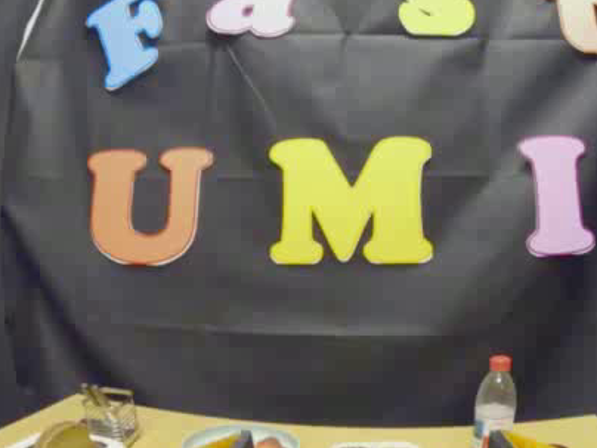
Question: Length of the straight line joining the black cloth wall near (x=343, y=336) and pixel (x=285, y=42)?
Answer: 809 mm

Question: Determine the distance from pixel (x=206, y=70) to pixel (x=399, y=101).
Answer: 487 mm

Question: Work out how far the black cloth wall near (x=343, y=336) is from the camera's viewpoint.
Answer: 1017 mm

Question: Based on this photo, what's the distance between pixel (x=435, y=222) and pixel (x=349, y=121)?
Answer: 325 mm

Question: Depth reading at pixel (x=435, y=222)?
Answer: 1017 mm

